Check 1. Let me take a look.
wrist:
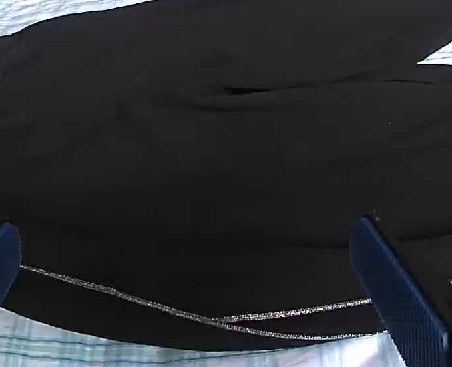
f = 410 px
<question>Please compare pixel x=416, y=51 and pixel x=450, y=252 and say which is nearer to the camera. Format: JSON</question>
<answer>{"answer": "pixel x=450, y=252"}</answer>
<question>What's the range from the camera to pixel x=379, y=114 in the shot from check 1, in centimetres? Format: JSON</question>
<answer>{"answer_cm": 28.2}</answer>
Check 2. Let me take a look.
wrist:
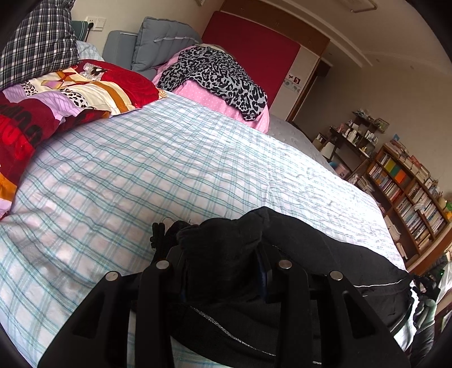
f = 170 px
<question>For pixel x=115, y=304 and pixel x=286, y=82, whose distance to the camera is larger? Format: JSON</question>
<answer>{"answer": "pixel x=286, y=82"}</answer>
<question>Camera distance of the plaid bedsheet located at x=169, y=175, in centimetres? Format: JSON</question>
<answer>{"answer_cm": 29.5}</answer>
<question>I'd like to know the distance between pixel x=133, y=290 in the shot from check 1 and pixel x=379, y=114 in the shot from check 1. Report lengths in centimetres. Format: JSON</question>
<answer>{"answer_cm": 20.5}</answer>
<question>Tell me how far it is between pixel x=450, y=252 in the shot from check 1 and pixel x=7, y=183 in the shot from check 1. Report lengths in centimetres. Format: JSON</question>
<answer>{"answer_cm": 28.6}</answer>
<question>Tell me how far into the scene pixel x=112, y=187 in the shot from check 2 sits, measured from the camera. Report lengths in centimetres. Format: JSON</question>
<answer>{"answer_cm": 21.9}</answer>
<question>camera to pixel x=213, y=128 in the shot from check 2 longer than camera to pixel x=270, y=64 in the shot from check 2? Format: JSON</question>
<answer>{"answer": false}</answer>
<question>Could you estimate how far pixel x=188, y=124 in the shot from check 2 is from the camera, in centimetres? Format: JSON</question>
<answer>{"answer_cm": 49.2}</answer>
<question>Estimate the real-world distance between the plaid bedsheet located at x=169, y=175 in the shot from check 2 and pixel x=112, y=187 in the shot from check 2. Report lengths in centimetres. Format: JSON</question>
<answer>{"answer_cm": 10.5}</answer>
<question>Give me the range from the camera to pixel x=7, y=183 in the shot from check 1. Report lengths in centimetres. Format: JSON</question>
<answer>{"answer_cm": 26.2}</answer>
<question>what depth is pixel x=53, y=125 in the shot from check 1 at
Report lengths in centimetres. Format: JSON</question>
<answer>{"answer_cm": 30.6}</answer>
